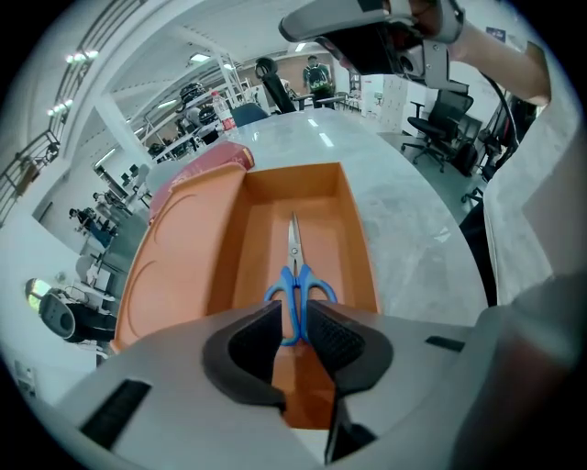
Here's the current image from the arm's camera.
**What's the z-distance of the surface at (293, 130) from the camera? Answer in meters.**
0.429 m

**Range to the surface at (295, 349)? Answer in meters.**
0.106 m

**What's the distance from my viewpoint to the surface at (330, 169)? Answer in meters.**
0.172 m

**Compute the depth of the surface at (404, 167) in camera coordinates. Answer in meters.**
0.213 m

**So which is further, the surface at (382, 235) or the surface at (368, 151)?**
The surface at (368, 151)

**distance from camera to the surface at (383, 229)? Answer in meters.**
0.156 m

